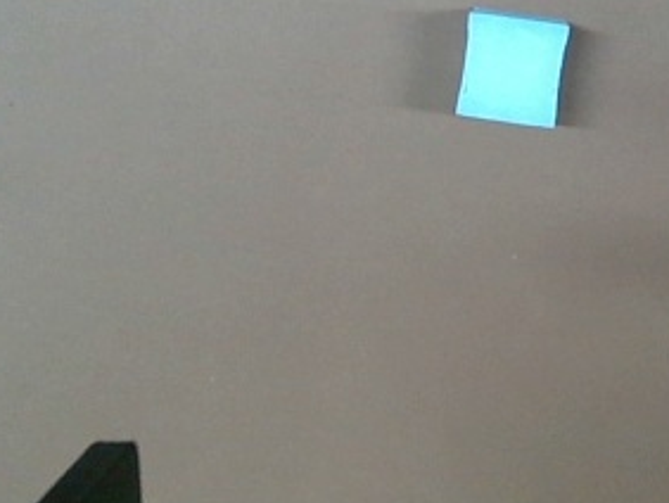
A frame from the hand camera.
Please report the distance between the lens and the spot at pixel (169, 418).
A) 69.9 centimeters
B) 195.7 centimeters
C) 116.9 centimeters

A

Let me know the depth of the spot at pixel (1, 219).
A) 44.6 centimeters
B) 67.5 centimeters
C) 29.5 centimeters

B

Tell me the distance from the camera to the spot at pixel (131, 96).
A) 41.9 centimeters
B) 63.3 centimeters
C) 95.4 centimeters

B

At what distance from the camera does the spot at pixel (60, 347) appear?
A) 69.7 centimeters
B) 138.7 centimeters
C) 35.0 centimeters

A

Give the depth of the spot at pixel (58, 190) relative to the camera.
A) 66.2 centimeters
B) 219.3 centimeters
C) 399.3 centimeters
D) 120.5 centimeters

A

For this image, determine the depth of the spot at pixel (418, 359).
A) 65.3 centimeters
B) 101.8 centimeters

A

i need the depth for the spot at pixel (17, 430)
A) 19.0 centimeters
B) 37.1 centimeters
C) 72.2 centimeters

C

